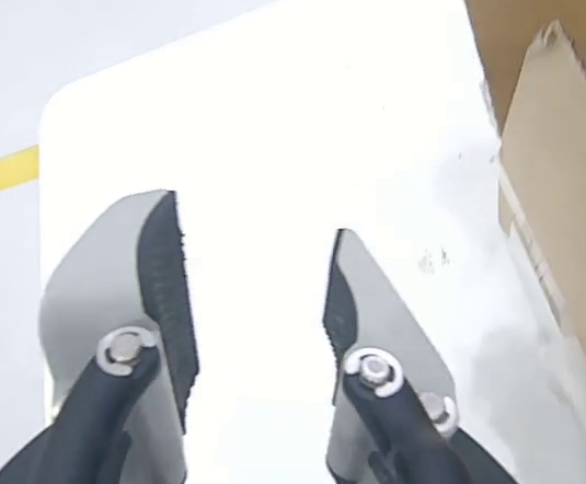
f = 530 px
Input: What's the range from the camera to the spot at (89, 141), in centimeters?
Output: Depth: 55.8 centimeters.
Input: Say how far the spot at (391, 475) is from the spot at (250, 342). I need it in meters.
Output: Best guess: 0.390 meters.
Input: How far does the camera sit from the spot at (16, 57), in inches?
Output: Somewhere near 57.9 inches.
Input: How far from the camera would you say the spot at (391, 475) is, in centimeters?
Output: Maybe 7.8 centimeters.
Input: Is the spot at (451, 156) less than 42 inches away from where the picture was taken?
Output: Yes.
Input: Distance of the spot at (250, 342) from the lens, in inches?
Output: Somewhere near 18.2 inches.
